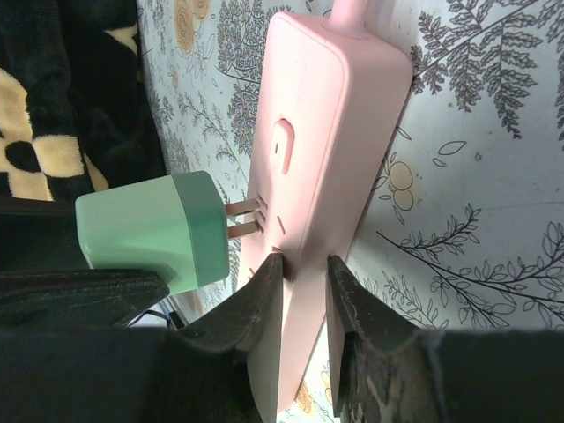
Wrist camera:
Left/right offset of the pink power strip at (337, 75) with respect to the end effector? Something like 8mm right.
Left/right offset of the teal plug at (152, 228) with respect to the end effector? Something like 48mm left.
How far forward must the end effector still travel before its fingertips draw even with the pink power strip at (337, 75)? 9mm more.
